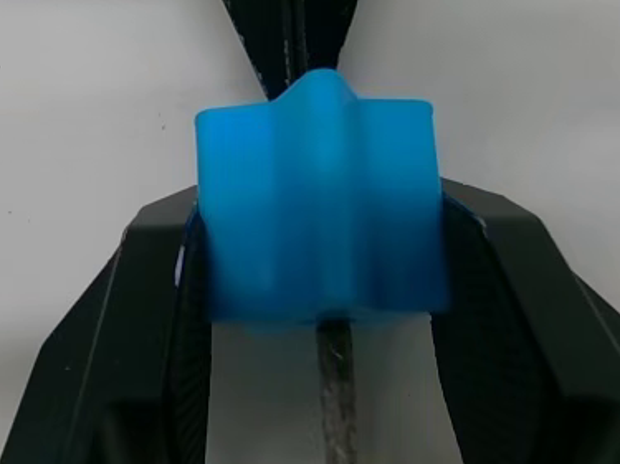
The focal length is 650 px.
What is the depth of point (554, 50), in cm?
11.3
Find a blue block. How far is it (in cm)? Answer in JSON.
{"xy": [321, 205], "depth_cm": 7.5}
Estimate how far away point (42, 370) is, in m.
0.063
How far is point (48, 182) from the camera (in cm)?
10.7
